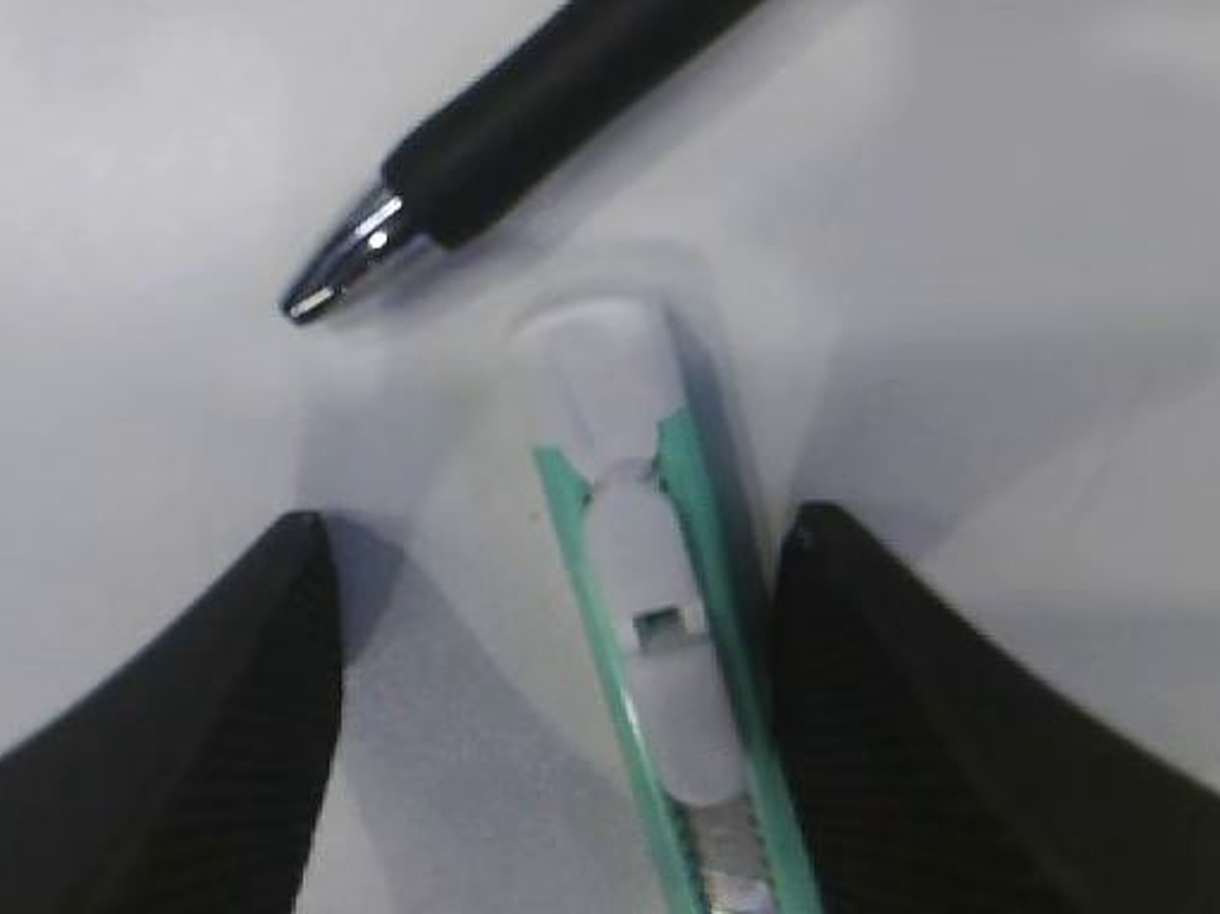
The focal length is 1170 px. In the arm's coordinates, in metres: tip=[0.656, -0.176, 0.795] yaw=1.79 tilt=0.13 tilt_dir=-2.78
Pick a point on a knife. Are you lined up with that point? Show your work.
Knife: pixel (645, 583)
Where the gripper would land: (550, 542)
Error right in the picture ≈ 0.009 m
Error up in the picture ≈ 0.001 m
Picture right, in the arm's axes = (cos(yaw), sin(yaw)) = (cos(1.79), sin(1.79)) = (-0.217, 0.976)
Picture up, in the arm's axes = (-sin(yaw), cos(yaw)) = (-0.976, -0.217)
Move = error right * picture right + error up * picture up = 0.009 * (-0.217, 0.976) + 0.001 * (-0.976, -0.217) = (-0.003, 0.009) m
New position = tip + move = (0.656, -0.176) + (-0.003, 0.009) = (0.653, -0.167) m
Distance to move = sqrt((-0.003)^2 + 0.009^2) = 0.009 m
Lined up (within 0.02 m)? 0.009 < 0.02, so yes
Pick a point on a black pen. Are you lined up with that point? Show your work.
Black pen: pixel (605, 34)
Where the gripper would land: (550, 542)
Error right in the picture ≈ 0.004 m
Error up in the picture ≈ 0.052 m
Picture right, in the arm's axes = (cos(yaw), sin(yaw)) = (cos(1.79), sin(1.79)) = (-0.217, 0.976)
Picture up, in the arm's axes = (-sin(yaw), cos(yaw)) = (-0.976, -0.217)
Move = error right * picture right + error up * picture up = 0.004 * (-0.217, 0.976) + 0.052 * (-0.976, -0.217) = (-0.052, -0.007) m
New position = tip + move = (0.656, -0.176) + (-0.052, -0.007) = (0.604, -0.183) m
Distance to move = sqrt((-0.052)^2 + (-0.007)^2) = 0.052 m
Lined up (within 0.02 m)? 0.052 >= 0.02, so no
